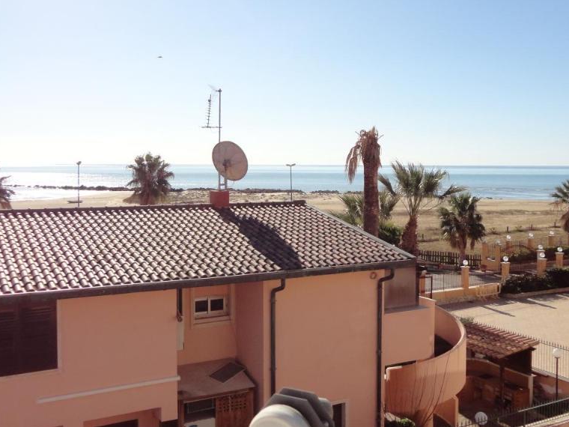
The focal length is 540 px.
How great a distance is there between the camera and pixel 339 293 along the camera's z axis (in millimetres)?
11784

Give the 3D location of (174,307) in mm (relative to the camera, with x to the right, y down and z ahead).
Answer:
(-2047, 1740, 10202)

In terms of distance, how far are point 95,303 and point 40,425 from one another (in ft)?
7.03

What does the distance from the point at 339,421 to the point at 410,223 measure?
17757mm

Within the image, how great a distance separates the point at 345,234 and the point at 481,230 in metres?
23.1

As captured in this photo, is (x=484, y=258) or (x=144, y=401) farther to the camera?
(x=484, y=258)

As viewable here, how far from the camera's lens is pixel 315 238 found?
12.8 metres

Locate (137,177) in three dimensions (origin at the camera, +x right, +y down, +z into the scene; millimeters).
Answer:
(-10220, -2531, 37893)

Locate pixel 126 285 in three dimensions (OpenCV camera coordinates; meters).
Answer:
(-2.69, 1.21, 9.33)

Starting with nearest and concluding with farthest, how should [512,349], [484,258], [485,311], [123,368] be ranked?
1. [123,368]
2. [512,349]
3. [485,311]
4. [484,258]

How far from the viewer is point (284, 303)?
11197mm

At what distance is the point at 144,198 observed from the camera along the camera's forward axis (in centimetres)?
3823

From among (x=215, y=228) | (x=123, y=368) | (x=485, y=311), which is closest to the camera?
(x=123, y=368)

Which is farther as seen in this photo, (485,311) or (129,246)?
(485,311)

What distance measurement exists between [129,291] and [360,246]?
541 centimetres

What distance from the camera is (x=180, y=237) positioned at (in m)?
11.9

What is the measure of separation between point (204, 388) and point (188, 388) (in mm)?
324

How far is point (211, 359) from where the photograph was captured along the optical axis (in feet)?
39.7

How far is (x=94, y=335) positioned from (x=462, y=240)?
28.1 meters

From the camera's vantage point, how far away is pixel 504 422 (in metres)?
13.0

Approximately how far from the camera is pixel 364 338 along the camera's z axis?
12.1 metres

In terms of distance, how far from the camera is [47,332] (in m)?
9.41

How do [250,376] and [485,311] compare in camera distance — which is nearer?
[250,376]
